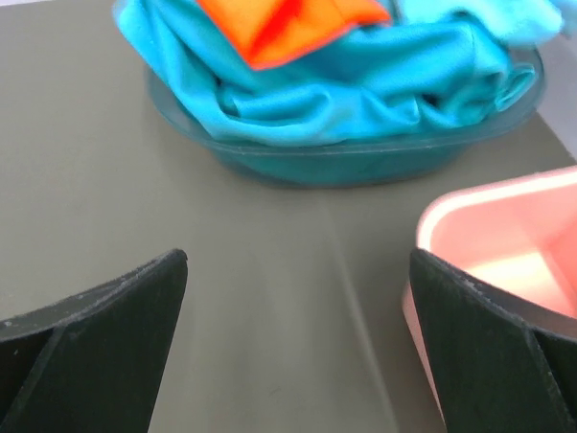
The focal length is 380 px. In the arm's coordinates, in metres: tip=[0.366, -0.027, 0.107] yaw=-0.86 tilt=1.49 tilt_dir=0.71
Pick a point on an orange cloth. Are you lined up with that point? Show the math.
Orange cloth: at (278, 16)
Where the gripper would land, going straight down: (303, 328)
Gap right in the picture ≈ -0.008 m
Gap up in the picture ≈ 0.089 m
Picture right, in the arm's axes = (cos(yaw), sin(yaw)) = (cos(-0.86), sin(-0.86)) = (0.652, -0.758)
Picture up, in the arm's axes = (-sin(yaw), cos(yaw)) = (0.758, 0.652)
Move = gap right × picture right + gap up × picture up = -0.008 × (0.652, -0.758) + 0.089 × (0.758, 0.652) = (0.062, 0.064) m
Target = tip + move = (0.366, -0.027) + (0.062, 0.064) = (0.428, 0.037) m
Length of the move = √(0.062² + 0.064²) = 0.089 m
Lined up (within 0.02 m)? 0.089 ≥ 0.02, so no
